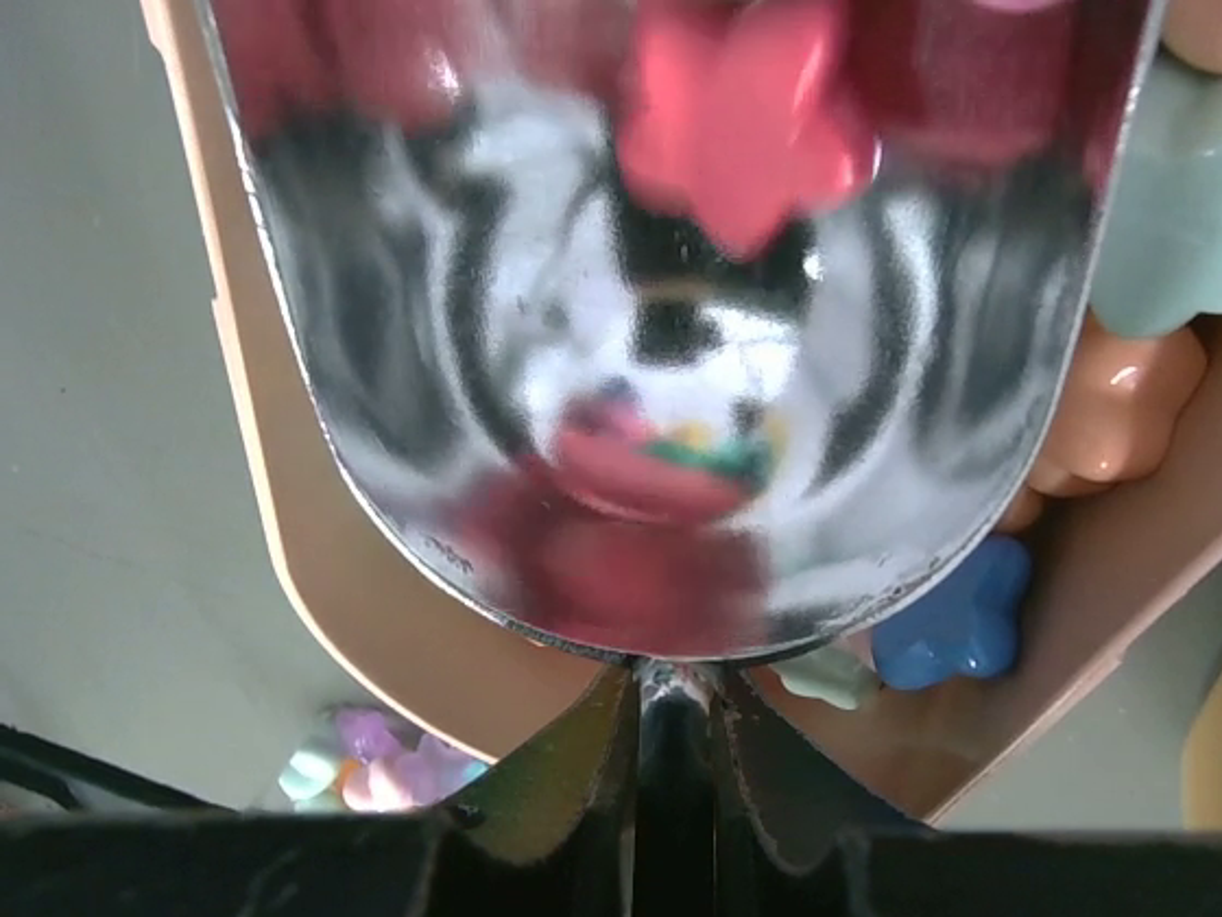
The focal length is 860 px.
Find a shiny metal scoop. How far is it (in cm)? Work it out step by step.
Location: (832, 424)
Opposite edges: (293, 329), (1076, 329)
Size in the image = 1076 − 293 = 783 px
Physical size ≈ 7.5 cm
Depth = focal length × physical size ÷ size in the image = 860 × 7.5 ÷ 783 = 8.2 cm
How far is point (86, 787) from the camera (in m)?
0.420
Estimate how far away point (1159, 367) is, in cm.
8.8
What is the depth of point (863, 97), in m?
0.071
